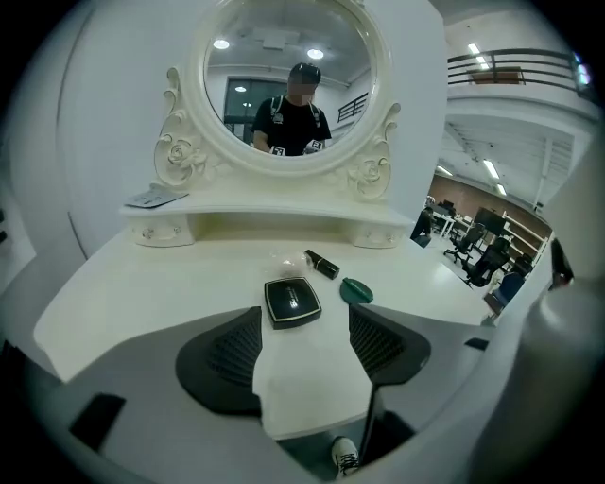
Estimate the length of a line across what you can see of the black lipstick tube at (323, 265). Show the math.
Physical size ≈ 6.9 cm
Edge pixels: (305, 254), (337, 274)
Size in the image = √((337 - 305)² + (274 - 254)²) = 38 px
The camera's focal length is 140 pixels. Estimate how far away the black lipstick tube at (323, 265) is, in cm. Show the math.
Distance = focal length · physical size / size in the image = 140 · 6.9 / 38 = 25.4 cm
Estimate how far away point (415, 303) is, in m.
0.206
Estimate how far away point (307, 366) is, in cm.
12.1
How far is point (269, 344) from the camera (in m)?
0.137
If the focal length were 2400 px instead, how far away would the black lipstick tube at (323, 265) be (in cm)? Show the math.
Distance = focal length · physical size / size in the image = 2400 · 6.9 / 38 = 435.8 cm
